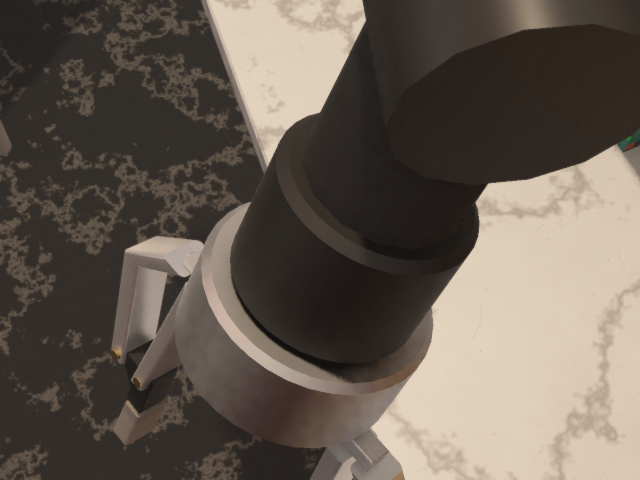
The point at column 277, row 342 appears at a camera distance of 327 millimetres.
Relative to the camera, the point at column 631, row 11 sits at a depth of 233 millimetres.
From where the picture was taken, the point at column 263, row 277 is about 318 millimetres away.
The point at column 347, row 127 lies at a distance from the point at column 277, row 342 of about 77 millimetres.
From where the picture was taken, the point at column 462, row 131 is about 256 millimetres away.
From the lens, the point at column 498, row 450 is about 717 millimetres away.
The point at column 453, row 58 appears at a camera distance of 229 millimetres.
